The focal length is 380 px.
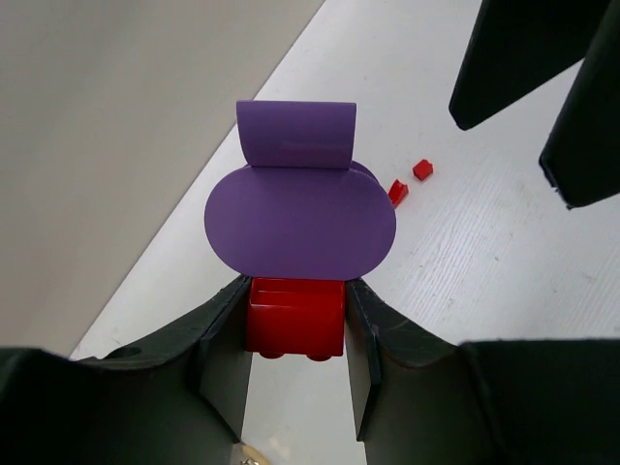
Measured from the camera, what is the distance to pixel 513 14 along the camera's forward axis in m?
0.134

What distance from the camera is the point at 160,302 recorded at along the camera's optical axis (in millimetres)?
561

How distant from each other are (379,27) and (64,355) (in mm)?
715

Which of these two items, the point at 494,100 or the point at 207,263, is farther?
the point at 207,263

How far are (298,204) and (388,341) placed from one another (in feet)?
0.185

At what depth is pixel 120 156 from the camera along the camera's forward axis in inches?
20.05

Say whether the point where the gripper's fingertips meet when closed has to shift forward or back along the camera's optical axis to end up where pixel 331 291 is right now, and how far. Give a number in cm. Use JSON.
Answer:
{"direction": "back", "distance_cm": 2.0}

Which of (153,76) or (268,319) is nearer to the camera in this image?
(268,319)

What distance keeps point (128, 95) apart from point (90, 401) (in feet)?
1.724

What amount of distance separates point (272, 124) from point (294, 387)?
1.319 ft

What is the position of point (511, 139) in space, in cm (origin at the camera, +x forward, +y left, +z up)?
(46.6, -24.6, 12.3)

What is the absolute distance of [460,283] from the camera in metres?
0.426

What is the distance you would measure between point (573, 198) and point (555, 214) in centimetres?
41.1

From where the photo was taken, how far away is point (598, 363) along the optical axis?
0.032m

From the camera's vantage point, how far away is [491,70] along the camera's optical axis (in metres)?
0.142

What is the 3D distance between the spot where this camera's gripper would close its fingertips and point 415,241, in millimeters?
339

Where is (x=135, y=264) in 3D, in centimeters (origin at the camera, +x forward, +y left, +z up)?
(60.5, 28.5, -4.3)

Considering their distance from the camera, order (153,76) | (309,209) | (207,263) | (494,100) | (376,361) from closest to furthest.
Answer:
(376,361), (309,209), (494,100), (153,76), (207,263)

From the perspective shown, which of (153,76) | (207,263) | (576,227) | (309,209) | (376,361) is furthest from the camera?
(207,263)

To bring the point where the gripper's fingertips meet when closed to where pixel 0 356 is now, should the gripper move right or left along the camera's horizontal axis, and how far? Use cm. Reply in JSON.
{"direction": "left", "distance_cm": 2.3}

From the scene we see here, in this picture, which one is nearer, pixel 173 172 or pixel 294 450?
pixel 294 450

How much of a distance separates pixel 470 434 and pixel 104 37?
533mm

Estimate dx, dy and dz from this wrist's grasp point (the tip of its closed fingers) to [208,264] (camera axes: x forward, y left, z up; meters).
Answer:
(0.407, 0.147, -0.023)

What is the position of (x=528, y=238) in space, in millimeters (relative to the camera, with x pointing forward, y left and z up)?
(418, -240, -1)

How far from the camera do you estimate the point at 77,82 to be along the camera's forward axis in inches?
16.92

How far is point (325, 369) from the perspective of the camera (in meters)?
0.443

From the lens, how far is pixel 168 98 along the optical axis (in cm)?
52.6
